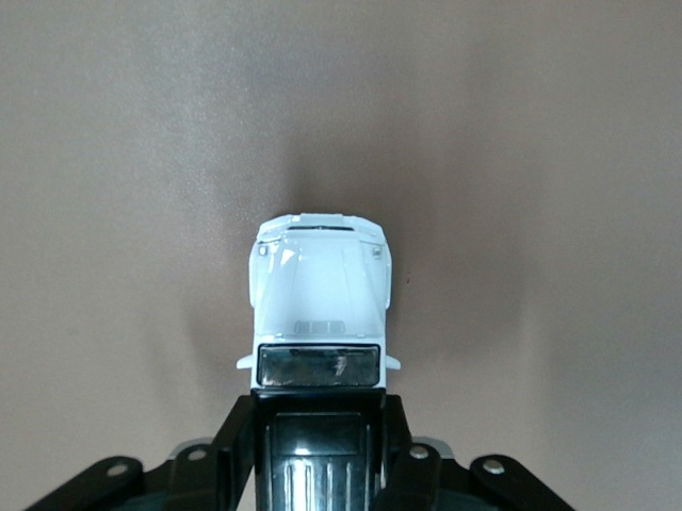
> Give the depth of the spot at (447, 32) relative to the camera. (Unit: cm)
about 15.4 cm
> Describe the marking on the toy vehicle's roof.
The roof has raised parallel ridges running lengthwise.
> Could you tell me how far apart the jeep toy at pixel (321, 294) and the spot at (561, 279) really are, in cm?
about 11.2 cm
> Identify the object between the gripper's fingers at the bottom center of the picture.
It is a toy car, shaped like a jeep or SUV.
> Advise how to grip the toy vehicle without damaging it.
Hold it gently by the sides of its body, keeping pressure off the small side mirrors that stick out.
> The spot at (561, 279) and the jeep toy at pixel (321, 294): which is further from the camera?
the spot at (561, 279)
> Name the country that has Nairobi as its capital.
Nairobi is the capital of Kenya.
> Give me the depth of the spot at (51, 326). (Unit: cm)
about 16.7 cm
